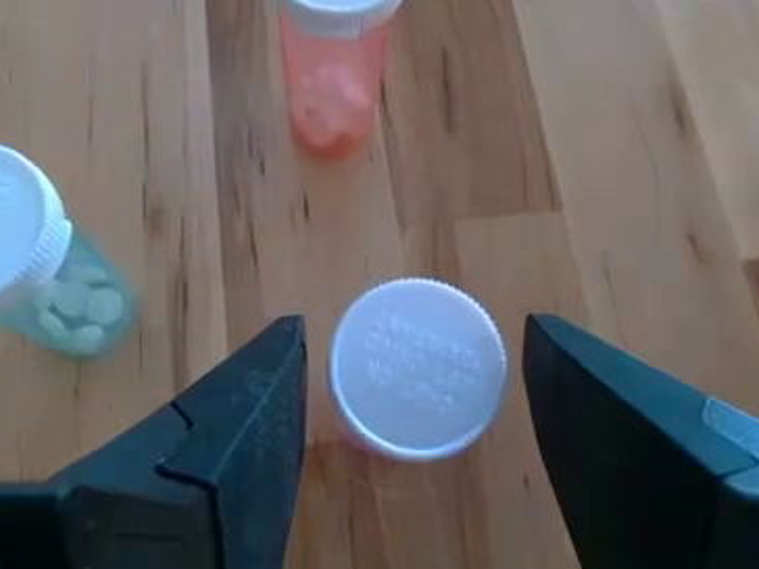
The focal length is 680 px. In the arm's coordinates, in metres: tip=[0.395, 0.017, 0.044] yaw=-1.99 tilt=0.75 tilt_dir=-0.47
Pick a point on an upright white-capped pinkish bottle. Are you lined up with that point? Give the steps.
Upright white-capped pinkish bottle: at (415, 367)
Where the gripper would land, going straight down: (428, 341)
Gap right in the image ~ -0.003 m
Gap up in the image ~ -0.007 m
Image right, in the arm's axes = (cos(yaw), sin(yaw)) = (cos(-1.99), sin(-1.99)) = (-0.407, -0.913)
Image up, in the arm's axes = (-sin(yaw), cos(yaw)) = (0.913, -0.407)
Move = gap right * image right + gap up * image up = -0.003 * (-0.407, -0.913) + (-0.007) * (0.913, -0.407) = (-0.005, 0.006) m
Goal = tip + move = (0.395, 0.017) + (-0.005, 0.006) = (0.390, 0.023) m
Distance to move = sqrt((-0.005)**2 + 0.006**2) = 0.008 m
Lined up (within 0.02 m)? 0.008 < 0.02, so yes
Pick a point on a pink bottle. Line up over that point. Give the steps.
Pink bottle: at (338, 17)
Where the gripper would land, going straight down: (428, 341)
Gap right in the image ~ -0.015 m
Gap up in the image ~ 0.056 m
Image right, in the arm's axes = (cos(yaw), sin(yaw)) = (cos(-1.99), sin(-1.99)) = (-0.407, -0.913)
Image up, in the arm's axes = (-sin(yaw), cos(yaw)) = (0.913, -0.407)
Move = gap right * image right + gap up * image up = -0.015 * (-0.407, -0.913) + 0.056 * (0.913, -0.407) = (0.057, -0.009) m
Goal = tip + move = (0.395, 0.017) + (0.057, -0.009) = (0.452, 0.008) m
Distance to move = sqrt(0.057**2 + (-0.009)**2) = 0.058 m
Already lined up (within 0.02 m)? 0.058 >= 0.02, so no
